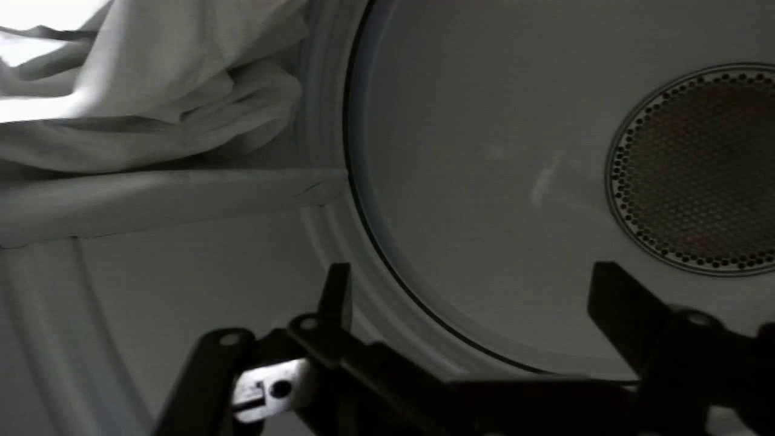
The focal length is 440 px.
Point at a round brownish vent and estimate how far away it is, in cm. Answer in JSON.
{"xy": [690, 168], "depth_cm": 46.8}
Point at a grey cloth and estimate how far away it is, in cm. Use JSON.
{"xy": [133, 89], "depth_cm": 29.0}
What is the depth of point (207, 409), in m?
0.084
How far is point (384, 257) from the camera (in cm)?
61.7
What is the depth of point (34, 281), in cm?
33.9
